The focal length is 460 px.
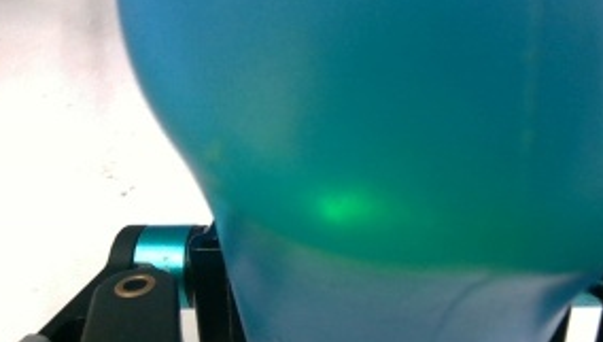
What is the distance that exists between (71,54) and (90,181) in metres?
0.120

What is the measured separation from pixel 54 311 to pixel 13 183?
83 mm

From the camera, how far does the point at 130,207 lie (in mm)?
225

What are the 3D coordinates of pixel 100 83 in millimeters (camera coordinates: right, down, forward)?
(-123, -53, 287)

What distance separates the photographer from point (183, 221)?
0.218m

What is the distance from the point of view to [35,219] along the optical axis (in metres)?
0.223

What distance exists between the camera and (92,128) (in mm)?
261

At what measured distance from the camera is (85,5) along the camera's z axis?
34.8cm

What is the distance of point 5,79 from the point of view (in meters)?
0.296

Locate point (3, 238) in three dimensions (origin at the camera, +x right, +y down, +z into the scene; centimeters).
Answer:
(-13.9, 3.2, 21.7)

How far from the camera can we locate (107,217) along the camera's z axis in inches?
8.71

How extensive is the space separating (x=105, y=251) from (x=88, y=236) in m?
0.013

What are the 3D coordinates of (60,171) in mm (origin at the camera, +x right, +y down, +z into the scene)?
(-125, 0, 242)

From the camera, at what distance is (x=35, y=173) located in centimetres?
24.3

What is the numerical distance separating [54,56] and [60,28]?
0.034 m

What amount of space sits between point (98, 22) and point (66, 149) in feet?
0.412

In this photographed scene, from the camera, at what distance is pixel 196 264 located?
85mm
